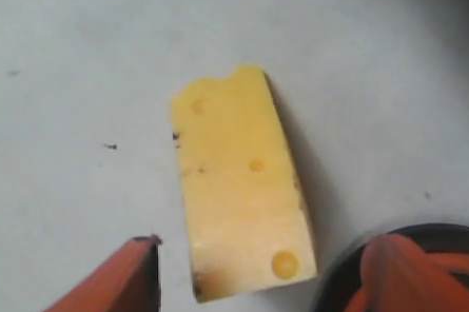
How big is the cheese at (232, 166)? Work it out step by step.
Actual size ≈ 6.6 cm
Opposite edges: (214, 79), (258, 289)
Size in the image = √((258 - 214)² + (289 - 79)²) = 215 px
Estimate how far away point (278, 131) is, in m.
0.157
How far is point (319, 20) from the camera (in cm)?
16.4
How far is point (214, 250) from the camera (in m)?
0.143
